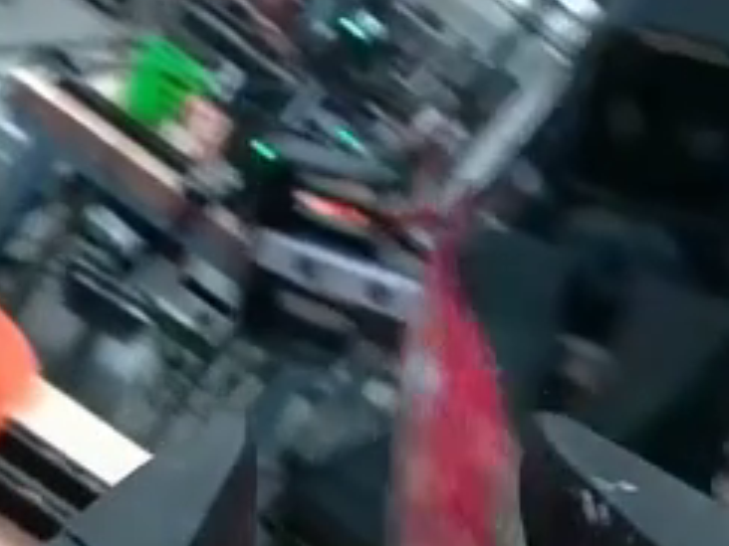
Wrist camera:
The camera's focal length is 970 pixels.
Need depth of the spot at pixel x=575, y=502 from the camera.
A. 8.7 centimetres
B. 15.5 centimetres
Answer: A
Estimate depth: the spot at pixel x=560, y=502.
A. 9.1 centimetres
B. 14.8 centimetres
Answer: A
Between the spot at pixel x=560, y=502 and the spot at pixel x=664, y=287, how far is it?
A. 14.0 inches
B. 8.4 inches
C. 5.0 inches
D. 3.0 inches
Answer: C
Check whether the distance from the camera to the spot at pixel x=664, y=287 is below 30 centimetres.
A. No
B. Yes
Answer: B
